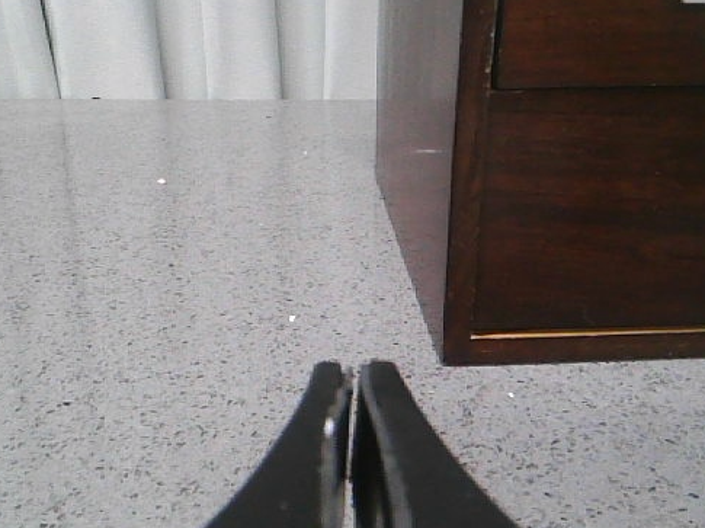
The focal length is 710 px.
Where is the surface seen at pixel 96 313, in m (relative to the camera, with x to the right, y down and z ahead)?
(-0.121, 0.023, 0.343)

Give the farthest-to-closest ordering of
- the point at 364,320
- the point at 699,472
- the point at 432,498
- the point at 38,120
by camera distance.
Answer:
the point at 38,120, the point at 364,320, the point at 699,472, the point at 432,498

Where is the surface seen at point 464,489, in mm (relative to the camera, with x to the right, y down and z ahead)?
(12, 24, 80)

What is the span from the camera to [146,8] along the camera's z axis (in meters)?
0.710

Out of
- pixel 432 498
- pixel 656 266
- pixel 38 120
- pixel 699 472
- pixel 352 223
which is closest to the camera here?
pixel 432 498

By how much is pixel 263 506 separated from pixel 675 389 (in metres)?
0.257

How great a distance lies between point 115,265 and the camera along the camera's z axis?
15.34 inches

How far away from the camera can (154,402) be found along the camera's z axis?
282 mm

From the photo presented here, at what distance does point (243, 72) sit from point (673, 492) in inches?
24.04

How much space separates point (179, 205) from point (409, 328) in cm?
20.9

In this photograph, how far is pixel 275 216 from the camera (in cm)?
45.6

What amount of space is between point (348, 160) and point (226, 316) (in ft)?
0.822

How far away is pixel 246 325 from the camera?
333 mm

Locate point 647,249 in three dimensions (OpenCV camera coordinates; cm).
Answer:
(11.7, -0.6, 28.6)

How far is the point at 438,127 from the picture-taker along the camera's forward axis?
0.942 feet

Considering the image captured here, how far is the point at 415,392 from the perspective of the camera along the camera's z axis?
28.8 cm

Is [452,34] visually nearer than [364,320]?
Yes

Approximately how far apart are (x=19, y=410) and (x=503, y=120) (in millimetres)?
211

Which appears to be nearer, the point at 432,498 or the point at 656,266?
the point at 432,498

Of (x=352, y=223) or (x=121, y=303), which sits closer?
(x=121, y=303)

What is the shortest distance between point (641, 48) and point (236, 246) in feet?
0.797

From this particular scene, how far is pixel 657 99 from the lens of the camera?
0.260 meters

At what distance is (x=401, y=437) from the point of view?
9.0 centimetres
